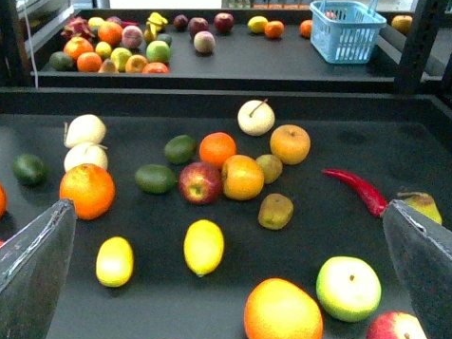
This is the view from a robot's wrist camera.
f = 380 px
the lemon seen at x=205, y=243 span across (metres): 0.061
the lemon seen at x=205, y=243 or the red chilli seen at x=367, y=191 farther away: red chilli
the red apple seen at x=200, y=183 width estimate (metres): 0.079
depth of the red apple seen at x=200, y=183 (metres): 0.682
